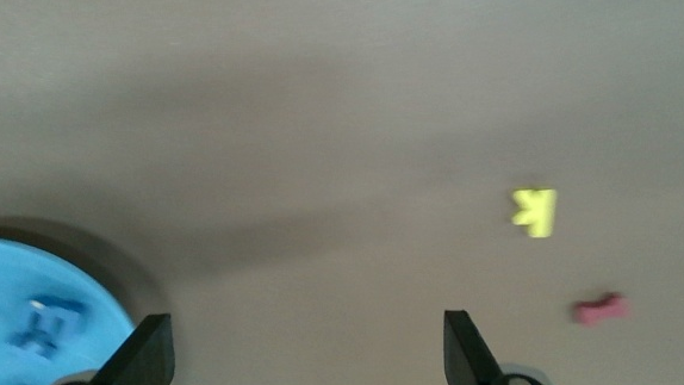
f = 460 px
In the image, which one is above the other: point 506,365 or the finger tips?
the finger tips
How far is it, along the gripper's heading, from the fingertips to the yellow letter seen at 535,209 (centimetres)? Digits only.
13.1
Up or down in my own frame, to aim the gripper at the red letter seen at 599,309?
down
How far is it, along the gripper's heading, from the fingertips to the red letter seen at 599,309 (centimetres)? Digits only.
14.6
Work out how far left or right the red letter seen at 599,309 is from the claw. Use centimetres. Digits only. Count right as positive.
19.4
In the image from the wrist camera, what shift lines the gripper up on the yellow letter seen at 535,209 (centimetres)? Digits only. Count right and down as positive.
(13.8, -0.8)
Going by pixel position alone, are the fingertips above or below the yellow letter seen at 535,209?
below
